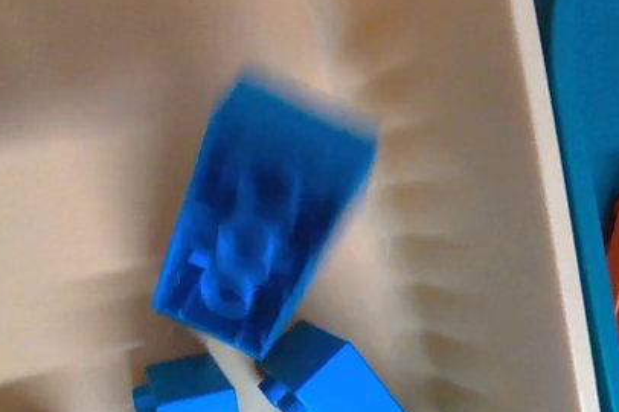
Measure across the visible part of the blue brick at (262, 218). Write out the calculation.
True span ≈ 3.4 cm
Edge pixels: (189, 184), (326, 249)
Span in pixels = √((326 - 189)² + (249 - 184)²) = 152 px
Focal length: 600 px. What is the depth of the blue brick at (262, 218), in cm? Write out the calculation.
Distance from the camera = focal length × true span / span in pixels = 600 × 3.4 / 152 = 13.4 cm
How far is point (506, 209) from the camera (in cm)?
13.3
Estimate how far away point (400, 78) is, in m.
0.15
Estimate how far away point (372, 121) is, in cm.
16.3
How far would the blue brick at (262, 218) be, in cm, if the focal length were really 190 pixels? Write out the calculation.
Distance from the camera = focal length × true span / span in pixels = 190 × 3.4 / 152 = 4.2 cm
